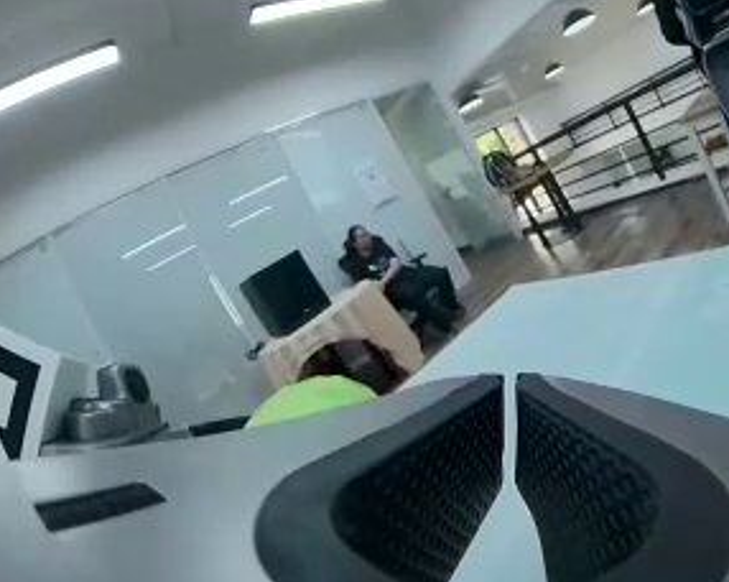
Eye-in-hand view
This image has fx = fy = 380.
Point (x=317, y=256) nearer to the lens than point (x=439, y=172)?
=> Yes.
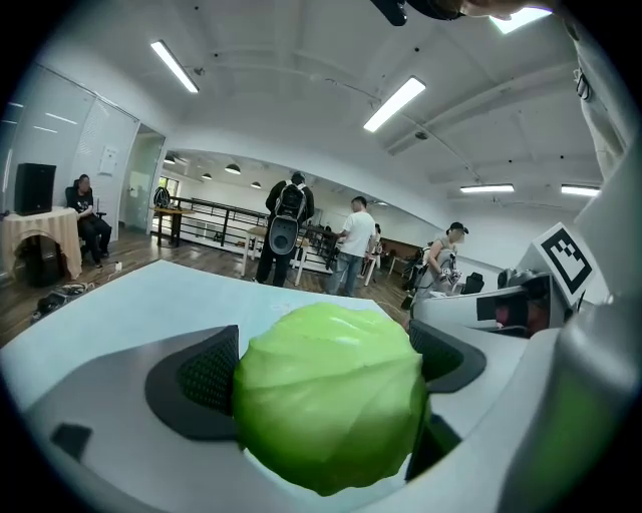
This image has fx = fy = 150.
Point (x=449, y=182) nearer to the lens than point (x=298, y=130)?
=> No.
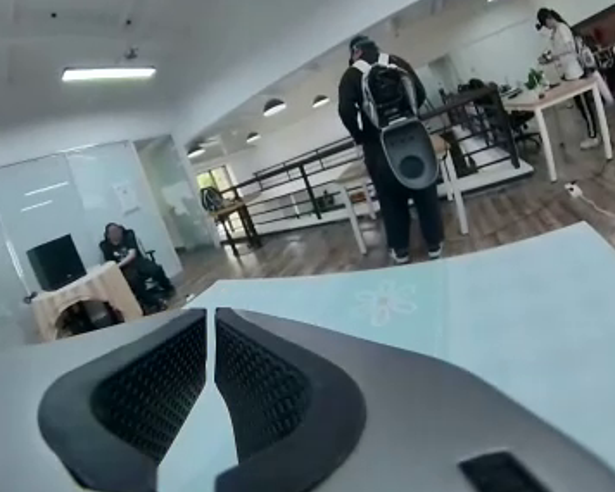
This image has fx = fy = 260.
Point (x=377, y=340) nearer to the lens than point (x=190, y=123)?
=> Yes.
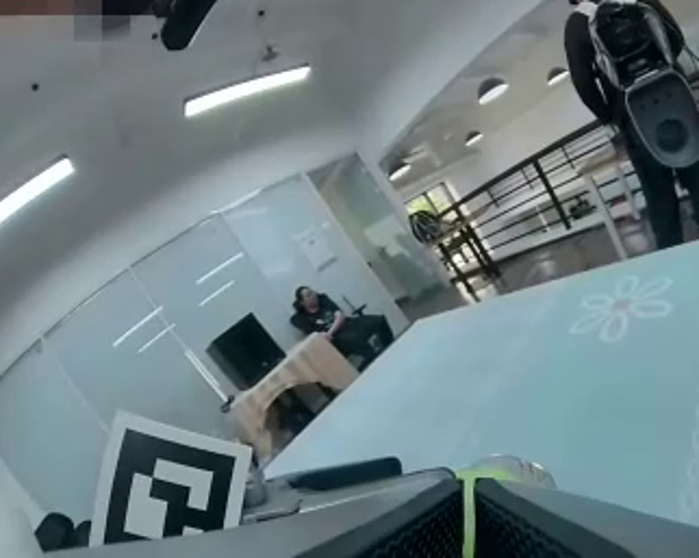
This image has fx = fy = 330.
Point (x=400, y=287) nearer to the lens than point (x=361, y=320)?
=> No.
